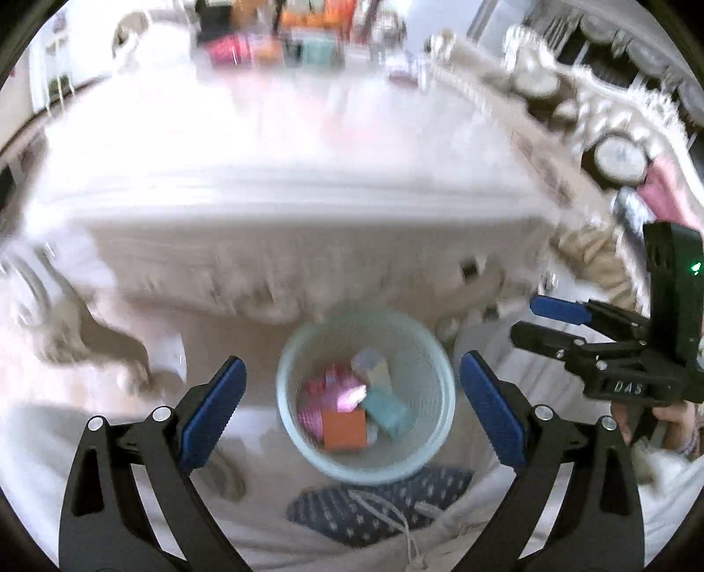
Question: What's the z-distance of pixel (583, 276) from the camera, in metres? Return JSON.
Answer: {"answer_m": 0.612}

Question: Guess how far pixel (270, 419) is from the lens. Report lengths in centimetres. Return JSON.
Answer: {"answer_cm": 47.7}

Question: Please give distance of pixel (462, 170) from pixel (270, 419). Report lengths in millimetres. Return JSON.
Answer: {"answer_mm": 526}

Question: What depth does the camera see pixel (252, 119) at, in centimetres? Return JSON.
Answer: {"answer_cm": 16.4}

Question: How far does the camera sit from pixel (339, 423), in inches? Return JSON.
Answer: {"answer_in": 15.4}

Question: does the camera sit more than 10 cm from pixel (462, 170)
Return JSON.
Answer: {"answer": true}

